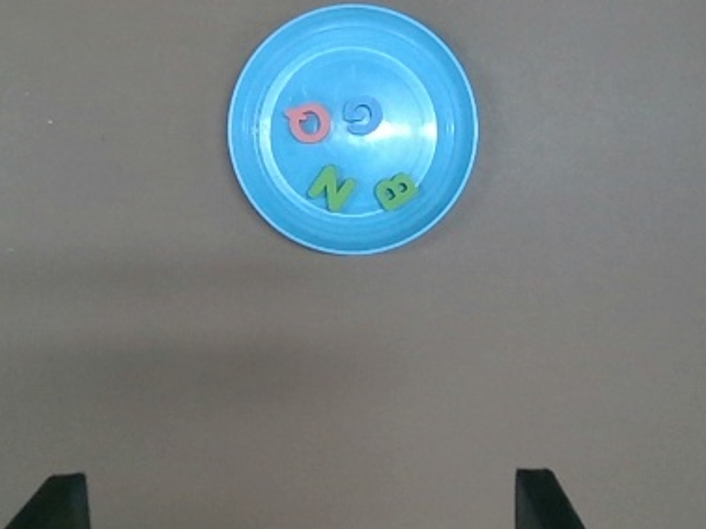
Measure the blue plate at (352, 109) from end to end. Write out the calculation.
Real size ≈ 19.8 cm
Edges: (353, 4), (353, 253)
Size in pixels = 253 − 4 = 249 px
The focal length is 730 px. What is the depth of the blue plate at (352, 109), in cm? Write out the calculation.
Distance from the camera = focal length × real size / size in pixels = 730 × 19.8 / 249 = 58.0 cm
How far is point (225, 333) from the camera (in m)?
0.605
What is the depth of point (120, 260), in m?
0.604
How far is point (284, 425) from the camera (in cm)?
60.8
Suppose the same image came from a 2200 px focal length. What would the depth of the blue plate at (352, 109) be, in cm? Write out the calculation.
Distance from the camera = focal length × real size / size in pixels = 2200 × 19.8 / 249 = 174.9 cm
